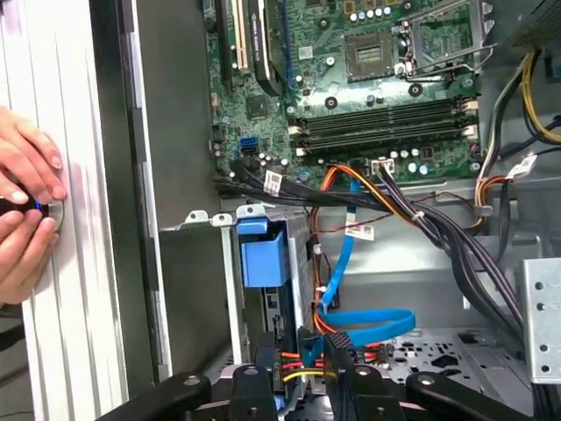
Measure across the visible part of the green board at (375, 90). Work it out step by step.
True size ~ 24.2 cm
Opposite edges: (211, 97), (476, 86)
Size in pixels = sqrt((476 - 211)**2 + (97 - 86)**2) = 265 px
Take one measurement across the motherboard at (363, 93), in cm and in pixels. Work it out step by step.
True size ~ 24.6 cm
Opposite edges: (210, 93), (477, 93)
Size in pixels = 477 - 210 = 267 px
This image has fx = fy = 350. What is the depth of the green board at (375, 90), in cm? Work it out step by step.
Depth = focal length * true size / size in pixels = 350 * 24.2 / 265 = 32.0 cm
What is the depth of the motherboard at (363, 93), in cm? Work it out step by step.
Depth = focal length * true size / size in pixels = 350 * 24.6 / 267 = 32.2 cm
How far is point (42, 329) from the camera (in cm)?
43.6
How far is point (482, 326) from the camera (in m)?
0.317
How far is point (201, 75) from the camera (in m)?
0.330
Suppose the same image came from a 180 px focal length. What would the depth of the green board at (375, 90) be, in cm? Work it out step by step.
Depth = focal length * true size / size in pixels = 180 * 24.2 / 265 = 16.4 cm
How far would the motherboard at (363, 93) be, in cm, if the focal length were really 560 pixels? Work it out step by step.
Depth = focal length * true size / size in pixels = 560 * 24.6 / 267 = 51.6 cm
